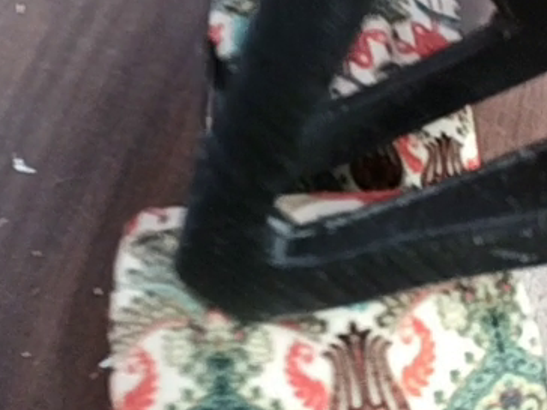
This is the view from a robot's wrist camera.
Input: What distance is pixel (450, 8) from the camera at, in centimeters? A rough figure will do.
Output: I'd estimate 14 cm.
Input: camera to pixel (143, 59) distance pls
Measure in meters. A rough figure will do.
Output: I'd estimate 0.13 m.
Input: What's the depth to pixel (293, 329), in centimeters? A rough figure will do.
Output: 7 cm.
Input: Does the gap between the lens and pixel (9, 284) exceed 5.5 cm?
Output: yes
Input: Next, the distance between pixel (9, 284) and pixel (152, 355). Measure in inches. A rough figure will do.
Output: It comes to 3 in.
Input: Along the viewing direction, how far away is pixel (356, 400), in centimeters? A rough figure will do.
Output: Its depth is about 6 cm.
